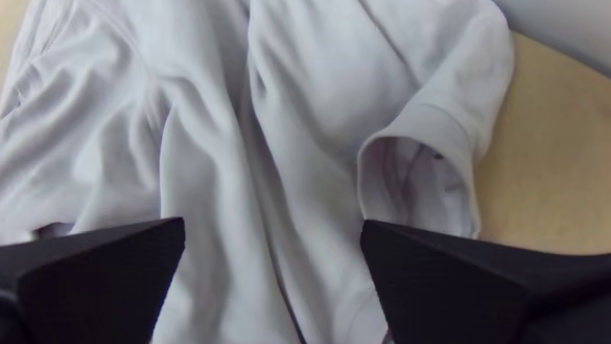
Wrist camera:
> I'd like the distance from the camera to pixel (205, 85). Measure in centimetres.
Its depth is about 16.7 cm.
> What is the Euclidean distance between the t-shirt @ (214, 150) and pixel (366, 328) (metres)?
My estimate is 0.106 m.
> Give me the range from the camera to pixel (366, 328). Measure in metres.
Looks like 0.150 m.
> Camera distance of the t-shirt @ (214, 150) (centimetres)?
It's about 15.9 cm away.
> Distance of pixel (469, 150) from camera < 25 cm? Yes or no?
Yes
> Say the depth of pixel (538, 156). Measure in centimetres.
It's roughly 20.4 cm from the lens.
